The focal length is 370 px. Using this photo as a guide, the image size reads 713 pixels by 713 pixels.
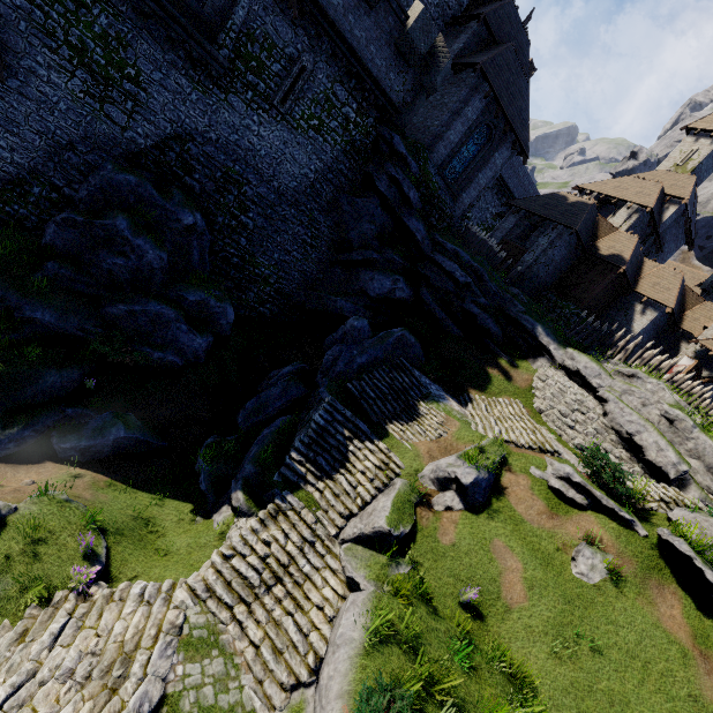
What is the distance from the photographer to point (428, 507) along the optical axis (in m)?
12.9

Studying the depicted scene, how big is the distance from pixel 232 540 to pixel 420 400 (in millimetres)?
10294

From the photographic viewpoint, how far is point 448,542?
11.8 meters

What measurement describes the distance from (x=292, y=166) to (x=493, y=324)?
47.7 ft

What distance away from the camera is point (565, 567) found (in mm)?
11607

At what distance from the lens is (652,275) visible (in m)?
28.0

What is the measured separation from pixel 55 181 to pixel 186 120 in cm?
601

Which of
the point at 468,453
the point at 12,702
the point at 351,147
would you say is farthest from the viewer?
the point at 351,147

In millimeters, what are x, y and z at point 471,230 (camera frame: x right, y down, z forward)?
(7976, -8742, 25718)

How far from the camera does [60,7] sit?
43.9 ft

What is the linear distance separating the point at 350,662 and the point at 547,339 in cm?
1948

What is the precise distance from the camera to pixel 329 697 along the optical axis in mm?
7212

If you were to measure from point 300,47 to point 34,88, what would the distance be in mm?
10734

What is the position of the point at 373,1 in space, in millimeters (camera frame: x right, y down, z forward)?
(737, -15492, 16349)

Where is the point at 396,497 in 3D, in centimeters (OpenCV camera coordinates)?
(133, 471, 1221)

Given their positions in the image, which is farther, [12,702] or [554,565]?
[554,565]

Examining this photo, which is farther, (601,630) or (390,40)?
(390,40)

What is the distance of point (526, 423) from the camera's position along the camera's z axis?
18489 millimetres

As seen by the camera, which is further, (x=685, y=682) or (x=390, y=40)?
(x=390, y=40)

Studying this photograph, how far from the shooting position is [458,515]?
1284 cm

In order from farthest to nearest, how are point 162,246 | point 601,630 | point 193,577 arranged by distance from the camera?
1. point 162,246
2. point 601,630
3. point 193,577

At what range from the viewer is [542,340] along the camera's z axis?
2173 cm

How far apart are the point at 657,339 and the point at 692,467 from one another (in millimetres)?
14961
